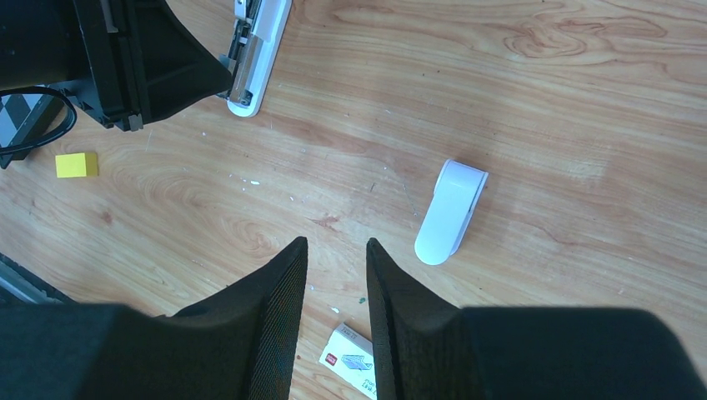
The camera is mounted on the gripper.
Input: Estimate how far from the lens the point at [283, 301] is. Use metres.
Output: The point at [283, 301] is at a depth of 0.096 m.
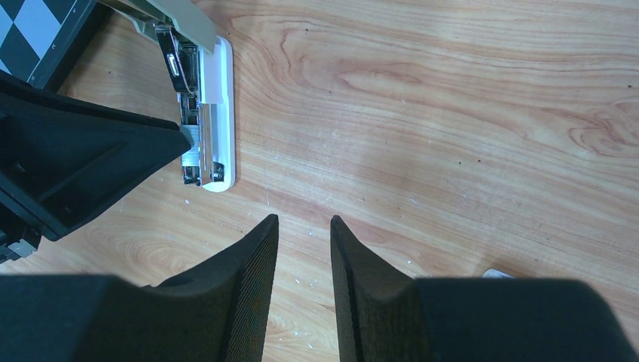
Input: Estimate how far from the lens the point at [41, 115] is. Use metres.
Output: The point at [41, 115] is at a depth of 0.151 m.
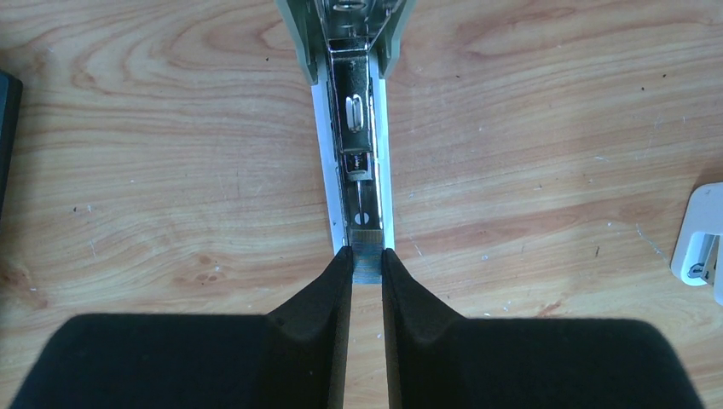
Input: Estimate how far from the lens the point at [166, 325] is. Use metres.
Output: The point at [166, 325] is at a depth of 0.033 m.
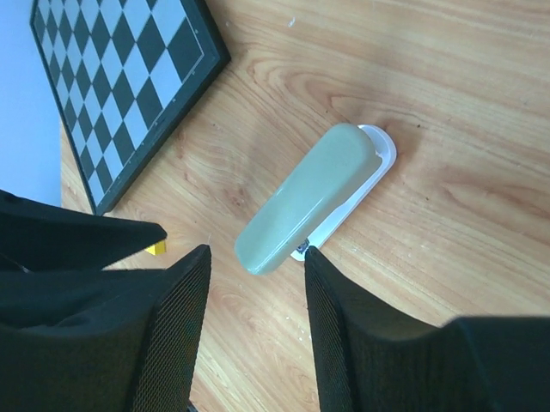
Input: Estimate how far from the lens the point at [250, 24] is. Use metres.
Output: The point at [250, 24] is at a depth of 0.260 m.
